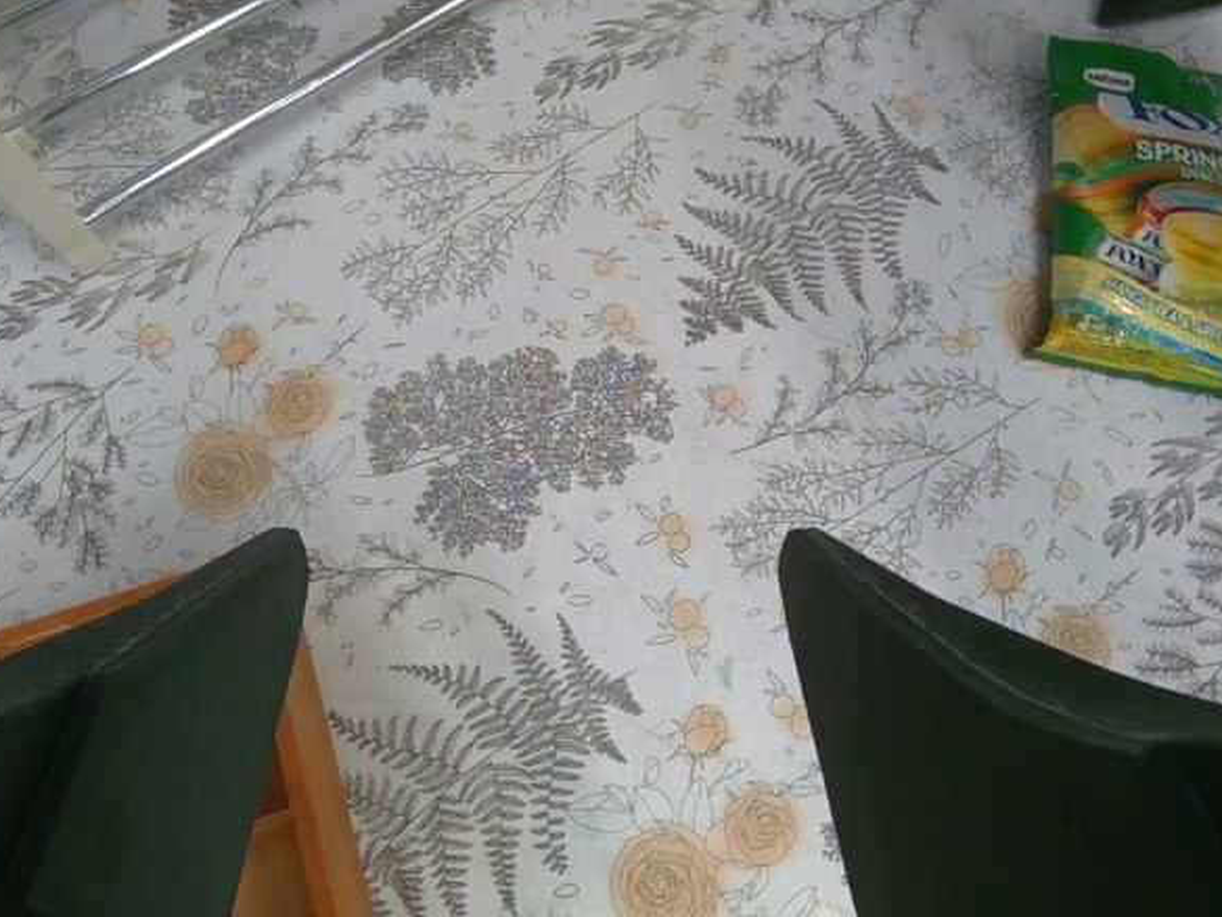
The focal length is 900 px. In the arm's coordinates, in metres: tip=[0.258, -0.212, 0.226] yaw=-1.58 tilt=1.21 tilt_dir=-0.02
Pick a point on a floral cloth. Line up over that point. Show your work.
Floral cloth: pixel (572, 319)
Spot straight below the gripper: (539, 651)
Error right in the image ≈ 0.014 m
Error up in the image ≈ 0.141 m
Image right, in the arm's axes = (cos(yaw), sin(yaw)) = (cos(-1.58), sin(-1.58)) = (-0.009, -1.000)
Image up, in the arm's axes = (-sin(yaw), cos(yaw)) = (1.000, -0.009)
Move = error right * image right + error up * image up = 0.014 * (-0.009, -1.000) + 0.141 * (1.000, -0.009) = (0.141, -0.015) m
Goal = tip + move = (0.258, -0.212) + (0.141, -0.015) = (0.399, -0.227) m
Distance to move = sqrt(0.141^2 + (-0.015)^2) = 0.142 m
Lined up before the move (within 0.02 m)? 0.142 >= 0.02, so no
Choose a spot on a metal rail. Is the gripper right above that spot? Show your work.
Metal rail: pixel (189, 151)
Spot straight below the gripper: (539, 651)
Error right in the image ≈ -0.155 m
Error up in the image ≈ 0.210 m
Image right, in the arm's axes = (cos(yaw), sin(yaw)) = (cos(-1.58), sin(-1.58)) = (-0.009, -1.000)
Image up, in the arm's axes = (-sin(yaw), cos(yaw)) = (1.000, -0.009)
Move = error right * image right + error up * image up = -0.155 * (-0.009, -1.000) + 0.210 * (1.000, -0.009) = (0.211, 0.153) m
Goal = tip + move = (0.258, -0.212) + (0.211, 0.153) = (0.469, -0.059) m
Distance to move = sqrt(0.211^2 + 0.153^2) = 0.261 m
Lined up (within 0.02 m)? 0.261 >= 0.02, so no
